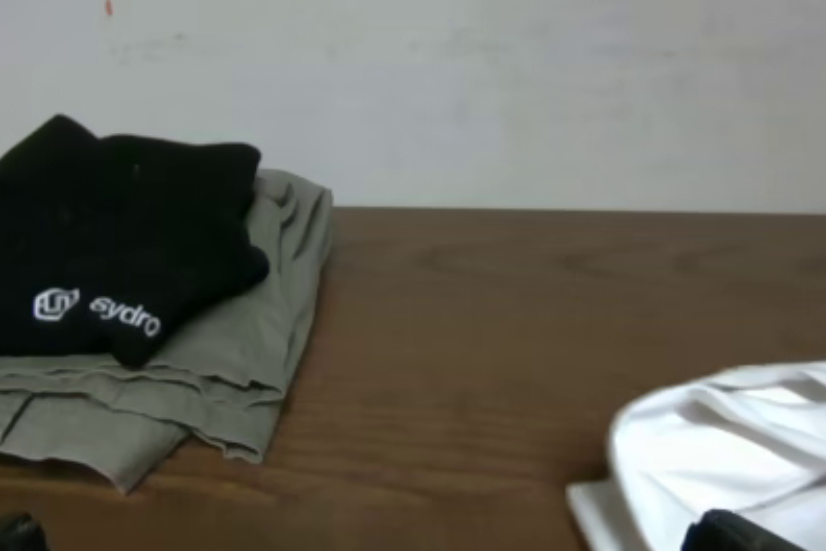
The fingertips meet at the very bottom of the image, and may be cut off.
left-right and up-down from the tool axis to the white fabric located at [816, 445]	18 cm right, then 10 cm down
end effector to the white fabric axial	15 cm
